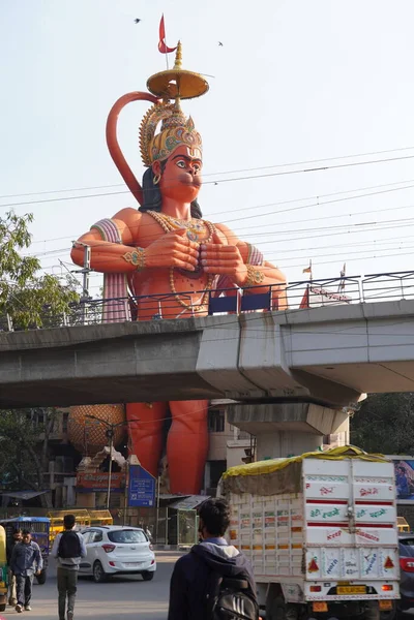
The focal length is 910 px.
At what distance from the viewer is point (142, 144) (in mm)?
44781

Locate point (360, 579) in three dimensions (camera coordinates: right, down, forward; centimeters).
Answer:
(205, 359, 1216)

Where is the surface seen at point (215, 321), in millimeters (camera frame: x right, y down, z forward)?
(255, 345, 26469)

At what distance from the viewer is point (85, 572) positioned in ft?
73.0

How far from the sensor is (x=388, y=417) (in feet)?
172

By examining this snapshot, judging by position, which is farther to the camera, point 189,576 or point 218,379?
point 218,379

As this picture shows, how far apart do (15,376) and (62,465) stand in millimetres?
30986

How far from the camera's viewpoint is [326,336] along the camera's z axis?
2522cm

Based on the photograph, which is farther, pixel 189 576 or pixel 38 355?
pixel 38 355

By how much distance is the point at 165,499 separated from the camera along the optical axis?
44500 mm

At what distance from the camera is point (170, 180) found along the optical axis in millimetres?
43281

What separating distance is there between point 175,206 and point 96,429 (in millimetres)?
15233

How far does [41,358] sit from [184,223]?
14760 millimetres

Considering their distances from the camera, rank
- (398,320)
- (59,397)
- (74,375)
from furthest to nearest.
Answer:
(59,397)
(74,375)
(398,320)

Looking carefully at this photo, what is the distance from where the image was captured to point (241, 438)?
171ft

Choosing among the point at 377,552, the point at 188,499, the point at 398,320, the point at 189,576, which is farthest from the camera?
the point at 188,499

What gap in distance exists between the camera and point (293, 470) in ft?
41.4

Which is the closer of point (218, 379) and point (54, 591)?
point (54, 591)

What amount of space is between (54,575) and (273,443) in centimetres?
795

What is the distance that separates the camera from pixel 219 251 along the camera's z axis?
129 feet

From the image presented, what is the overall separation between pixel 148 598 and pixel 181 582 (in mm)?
13516

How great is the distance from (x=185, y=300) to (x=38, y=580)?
20659 millimetres

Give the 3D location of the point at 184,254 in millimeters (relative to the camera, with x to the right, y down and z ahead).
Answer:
(-946, -2354, 38781)
